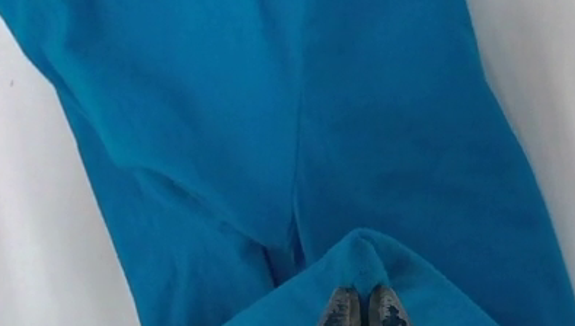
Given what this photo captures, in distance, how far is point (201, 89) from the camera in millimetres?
319

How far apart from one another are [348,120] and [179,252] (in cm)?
12.5

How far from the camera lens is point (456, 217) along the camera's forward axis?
0.243 m

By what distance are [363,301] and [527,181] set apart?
0.125m

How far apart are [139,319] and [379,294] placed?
251 mm

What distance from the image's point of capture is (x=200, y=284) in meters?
0.325

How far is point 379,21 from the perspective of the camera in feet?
0.860

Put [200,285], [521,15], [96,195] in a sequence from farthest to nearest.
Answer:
1. [96,195]
2. [200,285]
3. [521,15]

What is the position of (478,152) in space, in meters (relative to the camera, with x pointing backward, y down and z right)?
(-0.239, -0.004, 0.074)

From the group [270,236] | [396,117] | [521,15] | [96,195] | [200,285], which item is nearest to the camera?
[521,15]

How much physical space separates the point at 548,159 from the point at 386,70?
7.5 cm

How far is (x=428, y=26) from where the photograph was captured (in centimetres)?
25.1

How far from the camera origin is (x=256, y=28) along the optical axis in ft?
0.988

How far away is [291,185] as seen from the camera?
0.288 m

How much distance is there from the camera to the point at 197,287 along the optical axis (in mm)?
326

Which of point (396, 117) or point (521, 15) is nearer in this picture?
point (521, 15)

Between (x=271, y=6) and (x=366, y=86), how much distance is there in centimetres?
6.4

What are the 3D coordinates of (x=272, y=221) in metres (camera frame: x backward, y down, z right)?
(-0.293, 0.028, -0.006)

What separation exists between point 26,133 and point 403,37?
268mm

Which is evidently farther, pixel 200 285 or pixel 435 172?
pixel 200 285

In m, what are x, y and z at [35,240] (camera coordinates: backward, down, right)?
(-0.419, 0.051, -0.159)

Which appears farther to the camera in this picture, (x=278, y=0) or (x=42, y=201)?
(x=42, y=201)

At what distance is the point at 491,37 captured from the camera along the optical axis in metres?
0.239
